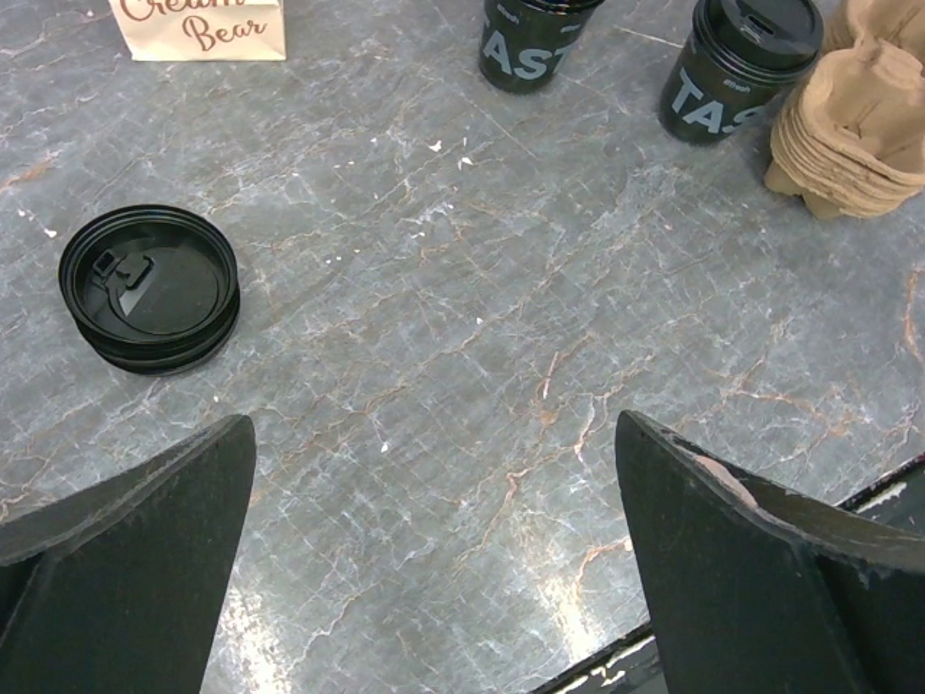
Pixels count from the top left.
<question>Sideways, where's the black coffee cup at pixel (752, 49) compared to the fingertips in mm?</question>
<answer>right: 205</answer>
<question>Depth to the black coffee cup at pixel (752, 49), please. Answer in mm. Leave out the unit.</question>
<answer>400</answer>
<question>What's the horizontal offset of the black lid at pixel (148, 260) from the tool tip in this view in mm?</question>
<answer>left: 166</answer>
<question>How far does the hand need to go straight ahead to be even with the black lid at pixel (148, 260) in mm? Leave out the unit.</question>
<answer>189</answer>
